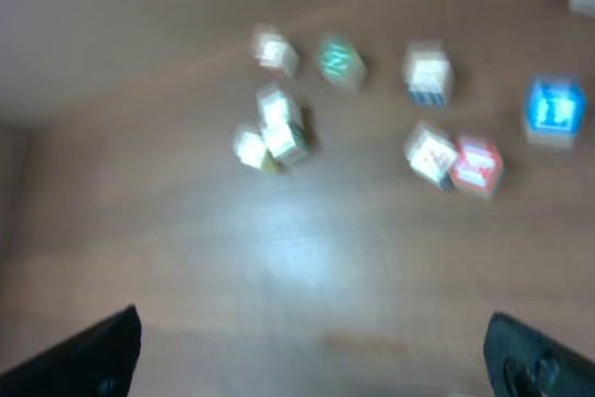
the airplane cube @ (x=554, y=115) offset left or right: right: 181 millimeters
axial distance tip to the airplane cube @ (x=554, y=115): 198 millimeters
